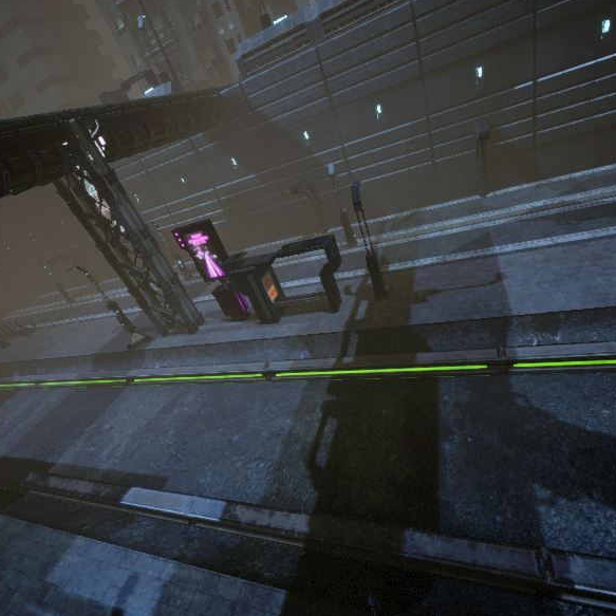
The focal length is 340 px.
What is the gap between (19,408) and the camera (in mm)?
23287

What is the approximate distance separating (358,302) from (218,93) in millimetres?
19535

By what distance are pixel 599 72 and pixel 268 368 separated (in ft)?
79.5

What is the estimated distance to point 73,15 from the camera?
4774 centimetres

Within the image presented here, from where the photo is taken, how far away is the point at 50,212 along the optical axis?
1492 inches

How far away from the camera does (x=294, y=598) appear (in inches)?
301

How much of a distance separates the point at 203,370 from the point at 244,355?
7.40ft

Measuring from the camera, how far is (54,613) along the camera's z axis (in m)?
9.34

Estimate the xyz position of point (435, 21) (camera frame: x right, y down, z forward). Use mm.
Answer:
(7363, -16396, 19725)

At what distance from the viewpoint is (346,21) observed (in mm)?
21417

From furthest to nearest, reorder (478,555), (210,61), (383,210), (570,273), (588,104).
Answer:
(210,61)
(383,210)
(588,104)
(570,273)
(478,555)

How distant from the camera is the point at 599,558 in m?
6.68

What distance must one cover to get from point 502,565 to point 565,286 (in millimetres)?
10682

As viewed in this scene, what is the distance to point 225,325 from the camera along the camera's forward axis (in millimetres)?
20541

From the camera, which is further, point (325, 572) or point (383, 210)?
point (383, 210)

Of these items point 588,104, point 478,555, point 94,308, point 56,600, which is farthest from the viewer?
point 94,308

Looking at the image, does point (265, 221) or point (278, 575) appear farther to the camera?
point (265, 221)

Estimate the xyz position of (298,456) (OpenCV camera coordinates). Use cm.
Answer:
(-33, 545, 1218)

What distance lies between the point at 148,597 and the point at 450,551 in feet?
25.9

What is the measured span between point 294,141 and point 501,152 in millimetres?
14464

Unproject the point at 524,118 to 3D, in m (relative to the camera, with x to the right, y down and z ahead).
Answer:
(13.49, -11.72, 21.07)

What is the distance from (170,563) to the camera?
937 cm

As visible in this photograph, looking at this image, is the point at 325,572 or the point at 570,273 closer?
the point at 325,572
